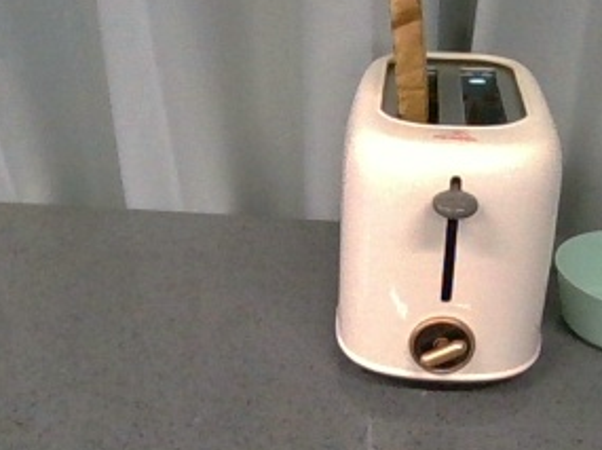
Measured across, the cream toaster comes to 123 mm.
